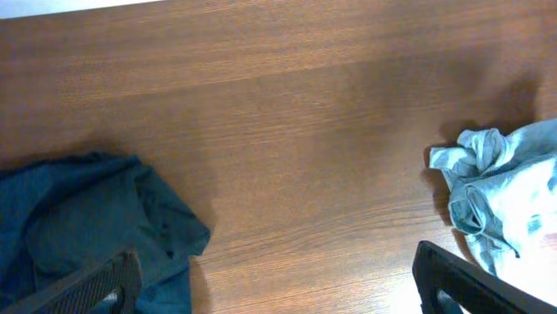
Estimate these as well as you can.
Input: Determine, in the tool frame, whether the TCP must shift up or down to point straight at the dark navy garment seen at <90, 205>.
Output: down
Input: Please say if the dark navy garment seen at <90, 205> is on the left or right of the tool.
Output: left
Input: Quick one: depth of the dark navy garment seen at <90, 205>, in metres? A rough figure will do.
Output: 0.33
